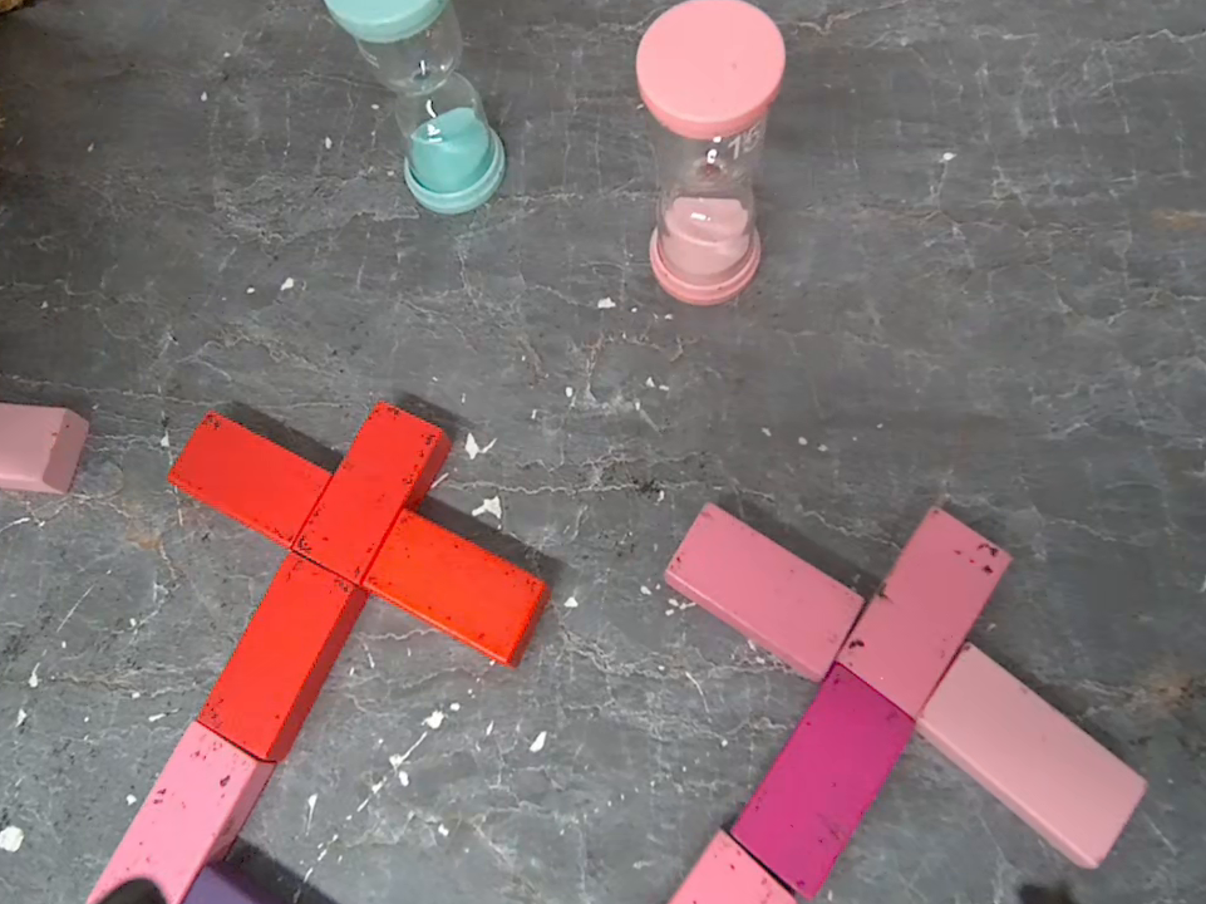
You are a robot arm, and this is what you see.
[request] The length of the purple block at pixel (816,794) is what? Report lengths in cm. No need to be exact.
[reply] 6 centimeters.
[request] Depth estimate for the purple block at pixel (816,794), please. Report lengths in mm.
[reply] 256 millimeters.
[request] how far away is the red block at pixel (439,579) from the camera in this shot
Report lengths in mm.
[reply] 293 millimeters.
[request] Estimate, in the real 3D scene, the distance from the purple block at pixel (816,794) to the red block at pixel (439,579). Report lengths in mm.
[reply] 138 millimeters.
